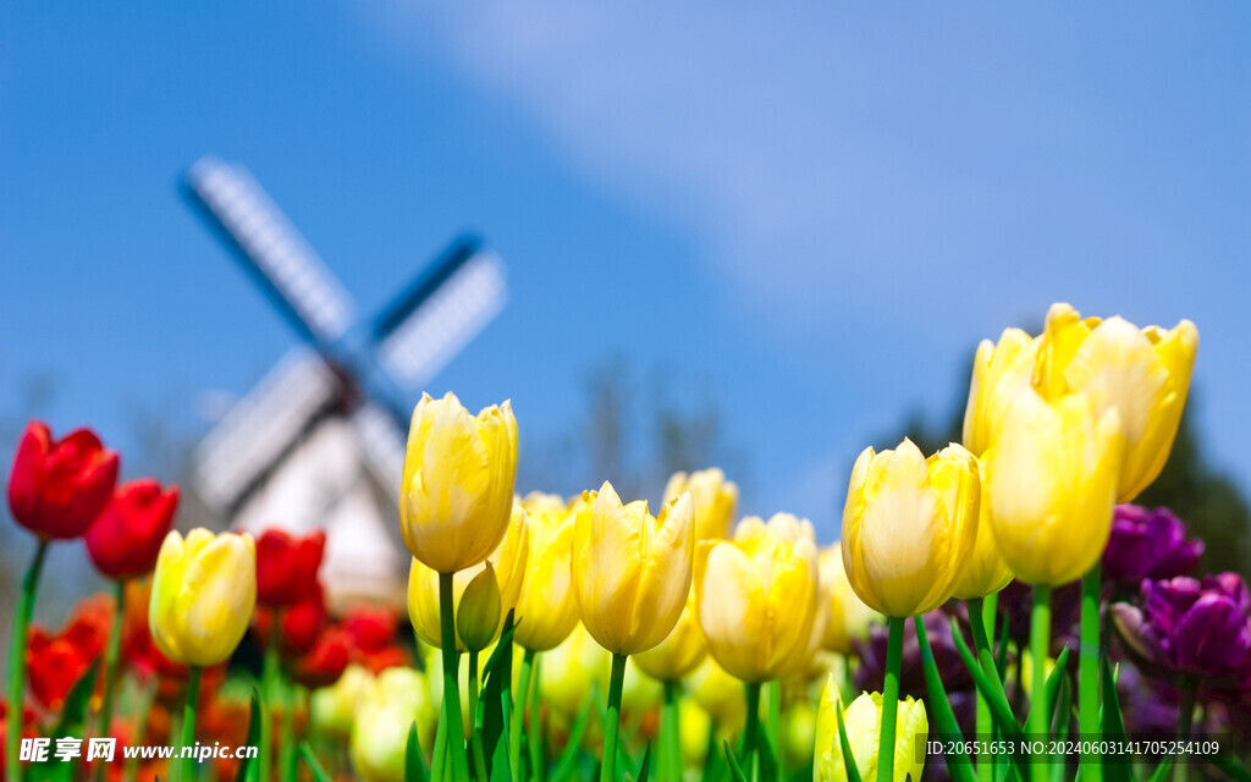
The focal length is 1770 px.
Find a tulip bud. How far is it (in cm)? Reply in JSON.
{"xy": [1053, 486], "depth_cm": 56.9}
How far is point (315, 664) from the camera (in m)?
1.087
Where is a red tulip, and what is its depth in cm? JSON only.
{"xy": [60, 482], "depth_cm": 92.4}
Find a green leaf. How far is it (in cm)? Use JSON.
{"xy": [497, 690], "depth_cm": 68.6}
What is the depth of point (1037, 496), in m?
0.570
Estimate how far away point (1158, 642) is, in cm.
80.6
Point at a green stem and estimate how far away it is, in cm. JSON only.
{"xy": [535, 725], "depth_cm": 80.7}
